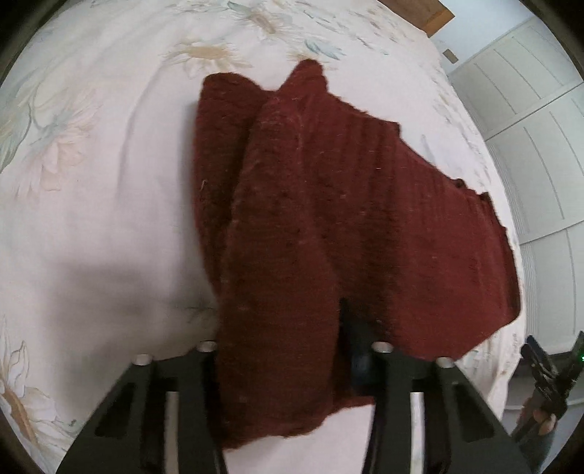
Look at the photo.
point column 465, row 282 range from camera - 6.5 inches
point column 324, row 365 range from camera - 3.4 inches
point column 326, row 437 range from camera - 4.6 inches
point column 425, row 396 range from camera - 2.4 inches
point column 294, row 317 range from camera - 3.3 inches
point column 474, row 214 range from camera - 8.2 inches
